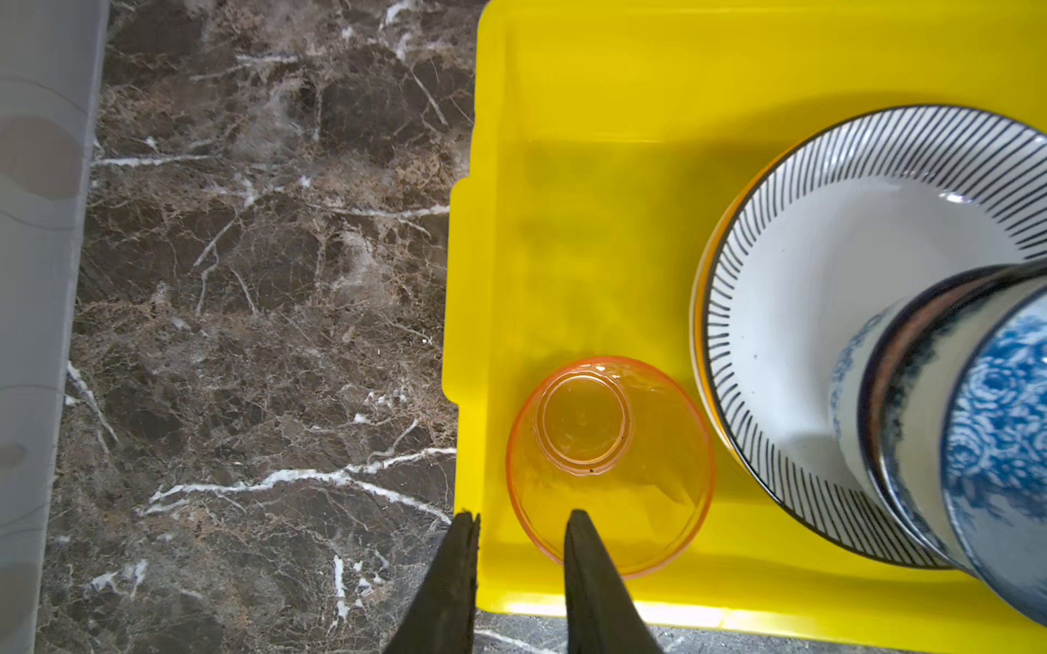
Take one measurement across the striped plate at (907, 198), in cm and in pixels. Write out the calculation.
Real size ≈ 18.8 cm
Edge pixels: (791, 513), (922, 105)
Apparent size = √((922 − 791)² + (513 − 105)²) = 429 px
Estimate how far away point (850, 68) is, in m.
0.172
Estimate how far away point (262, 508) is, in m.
0.258
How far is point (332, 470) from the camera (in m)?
0.255
